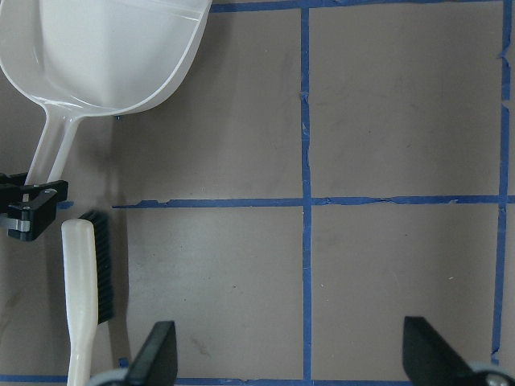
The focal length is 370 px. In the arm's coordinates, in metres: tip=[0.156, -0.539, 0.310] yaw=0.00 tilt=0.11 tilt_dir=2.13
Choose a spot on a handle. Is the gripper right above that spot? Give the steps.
Handle: pixel (61, 125)
Where the gripper would land: (284, 233)
Error right in the picture ≈ -0.246 m
Error up in the picture ≈ 0.133 m
Picture right, in the arm's axes = (cos(yaw), sin(yaw)) = (cos(0.00), sin(0.00)) = (1.000, 0.000)
Picture up, in the arm's axes = (-sin(yaw), cos(yaw)) = (0.000, 1.000)
Move = error right · picture right + error up · picture up = -0.246 · (1.000, 0.000) + 0.133 · (0.000, 1.000) = (-0.246, 0.133) m
New position = tip + move = (0.156, -0.539) + (-0.246, 0.133) = (-0.090, -0.406) m
Distance to move = √((-0.246)² + 0.133²) = 0.280 m
Lined up (within 0.02 m)? 0.280 ≥ 0.02, so no
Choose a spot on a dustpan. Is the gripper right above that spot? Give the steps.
Dustpan: pixel (83, 58)
Where the gripper would land: (284, 233)
Error right in the picture ≈ -0.245 m
Error up in the picture ≈ 0.223 m
Picture right, in the arm's axes = (cos(yaw), sin(yaw)) = (cos(0.00), sin(0.00)) = (1.000, 0.000)
Picture up, in the arm's axes = (-sin(yaw), cos(yaw)) = (0.000, 1.000)
Move = error right · picture right + error up · picture up = -0.245 · (1.000, 0.000) + 0.223 · (0.000, 1.000) = (-0.245, 0.223) m
New position = tip + move = (0.156, -0.539) + (-0.245, 0.223) = (-0.089, -0.316) m
Distance to move = √((-0.245)² + 0.223²) = 0.331 m
Lined up (within 0.02 m)? 0.331 ≥ 0.02, so no
